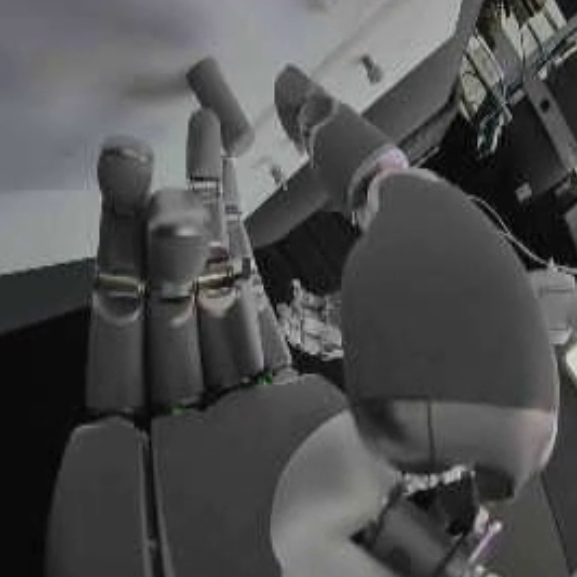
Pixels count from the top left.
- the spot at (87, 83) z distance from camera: 0.092 m.
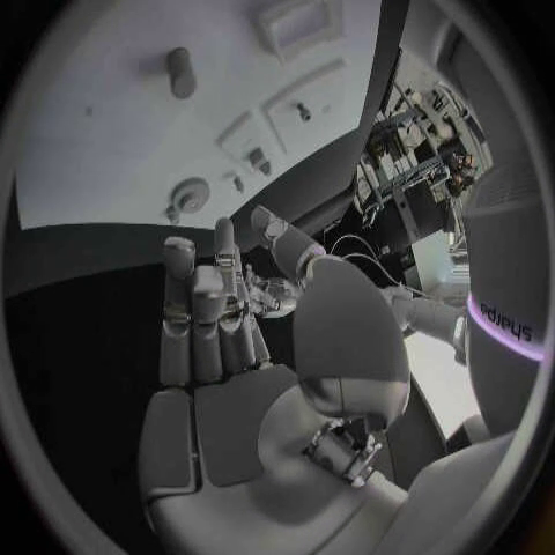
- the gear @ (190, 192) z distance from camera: 0.197 m.
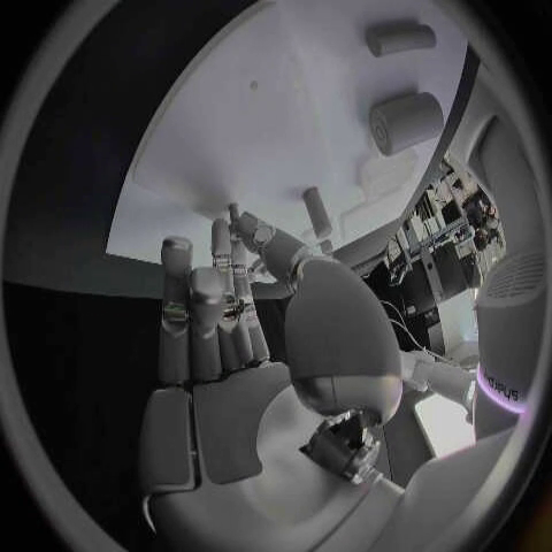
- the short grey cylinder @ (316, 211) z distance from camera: 0.131 m.
